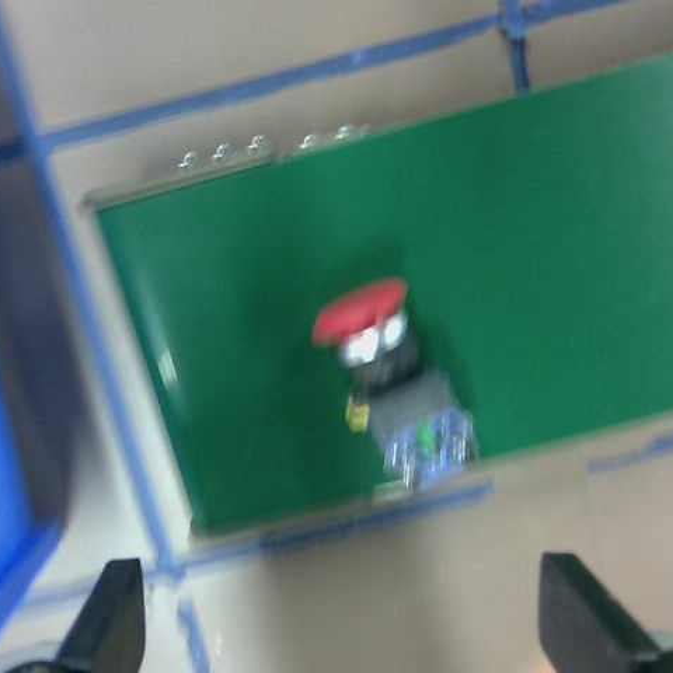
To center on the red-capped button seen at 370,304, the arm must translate right.
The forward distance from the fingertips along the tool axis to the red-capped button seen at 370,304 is 14 cm.
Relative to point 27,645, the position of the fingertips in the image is higher.
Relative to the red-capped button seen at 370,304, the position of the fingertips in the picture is lower.
